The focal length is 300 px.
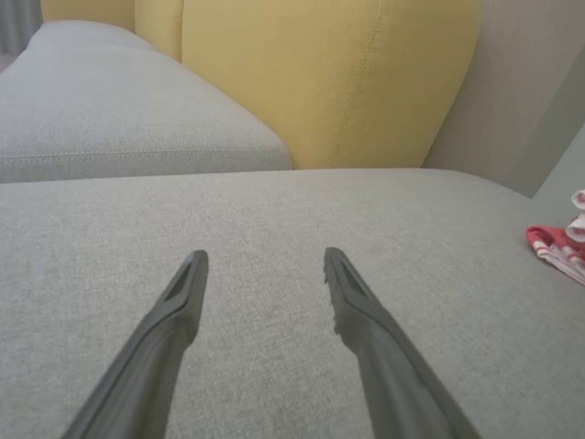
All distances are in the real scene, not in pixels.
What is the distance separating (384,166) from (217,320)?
57.6cm

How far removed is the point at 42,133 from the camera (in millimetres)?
378

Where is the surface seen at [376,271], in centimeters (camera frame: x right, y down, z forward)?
(6.1, 3.7, 22.0)

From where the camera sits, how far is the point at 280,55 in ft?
2.169

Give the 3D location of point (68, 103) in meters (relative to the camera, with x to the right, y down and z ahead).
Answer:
(-0.360, -0.188, 0.448)

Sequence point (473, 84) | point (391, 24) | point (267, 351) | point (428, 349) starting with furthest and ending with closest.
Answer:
1. point (473, 84)
2. point (391, 24)
3. point (428, 349)
4. point (267, 351)

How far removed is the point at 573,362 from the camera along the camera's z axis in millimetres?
195

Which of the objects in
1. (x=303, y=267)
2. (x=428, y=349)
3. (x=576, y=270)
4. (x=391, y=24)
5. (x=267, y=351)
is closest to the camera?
(x=267, y=351)

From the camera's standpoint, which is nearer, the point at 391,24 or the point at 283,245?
the point at 283,245

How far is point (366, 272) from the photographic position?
8.51 inches

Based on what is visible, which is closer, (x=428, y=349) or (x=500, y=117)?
(x=428, y=349)

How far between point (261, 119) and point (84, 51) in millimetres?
612

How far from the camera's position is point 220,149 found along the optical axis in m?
0.501

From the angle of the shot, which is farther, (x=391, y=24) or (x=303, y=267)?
(x=391, y=24)

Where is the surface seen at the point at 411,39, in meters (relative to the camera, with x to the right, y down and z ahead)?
(0.193, -0.292, 0.508)

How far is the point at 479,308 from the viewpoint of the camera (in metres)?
0.213

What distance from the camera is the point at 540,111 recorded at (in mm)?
573

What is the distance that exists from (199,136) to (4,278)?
386 mm

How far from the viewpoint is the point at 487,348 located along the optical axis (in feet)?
0.604

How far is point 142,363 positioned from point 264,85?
0.751 metres

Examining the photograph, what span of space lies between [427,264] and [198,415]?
198mm

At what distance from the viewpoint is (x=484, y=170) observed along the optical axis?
66.1 cm

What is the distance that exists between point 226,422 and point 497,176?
711 millimetres
